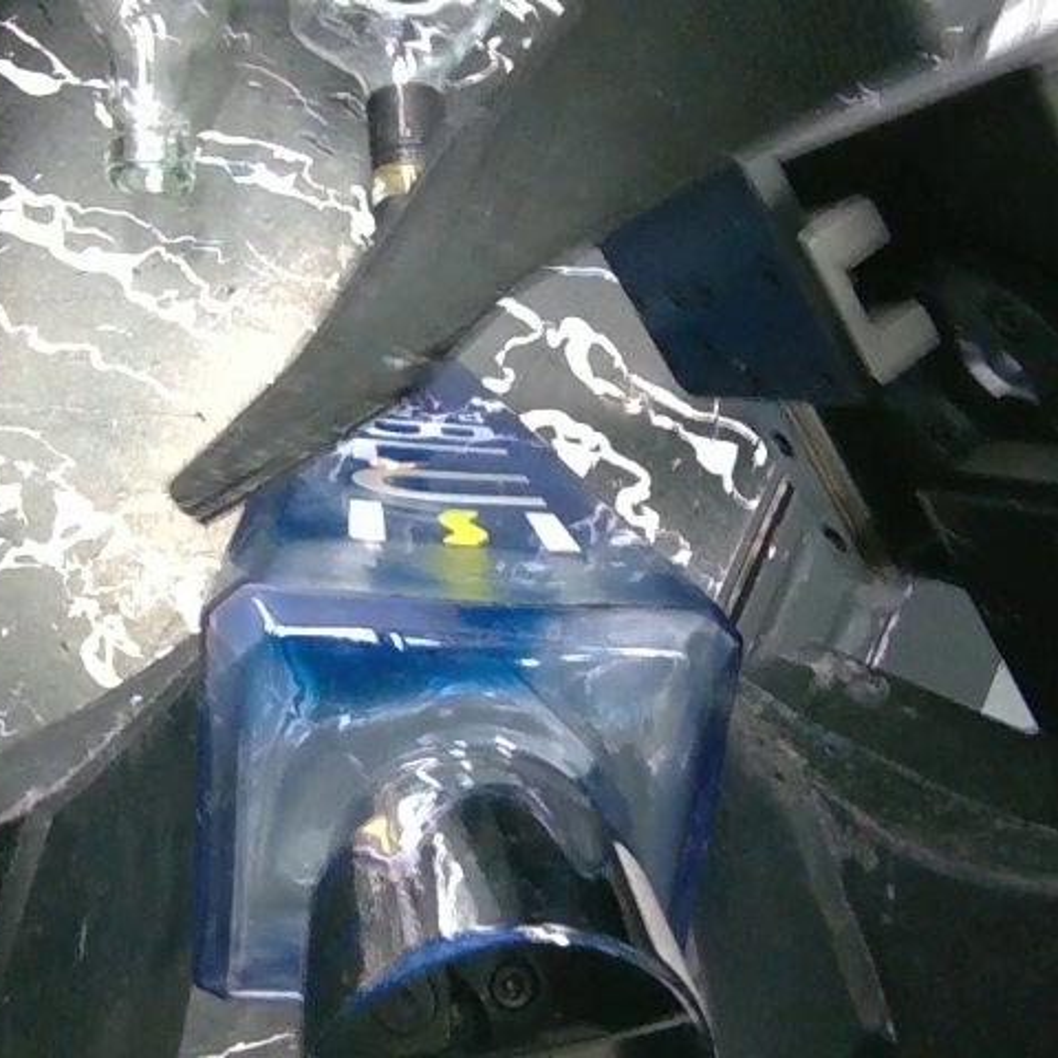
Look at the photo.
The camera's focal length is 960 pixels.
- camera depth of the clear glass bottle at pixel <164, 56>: 0.327 meters
